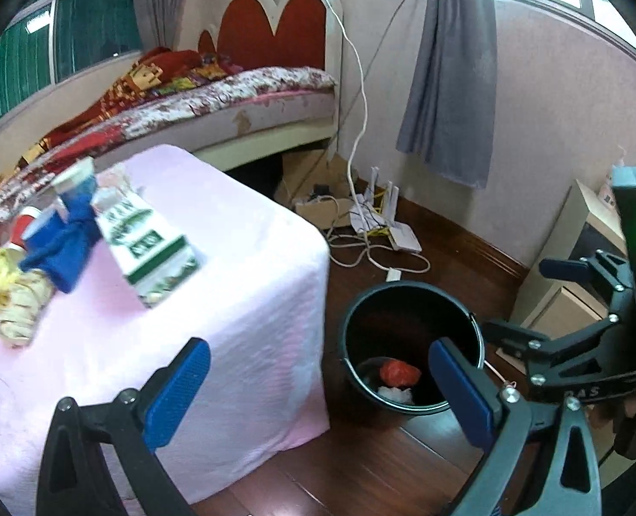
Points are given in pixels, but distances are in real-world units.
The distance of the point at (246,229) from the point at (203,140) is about 585mm.
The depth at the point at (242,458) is 329mm.
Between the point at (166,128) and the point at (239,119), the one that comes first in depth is the point at (166,128).
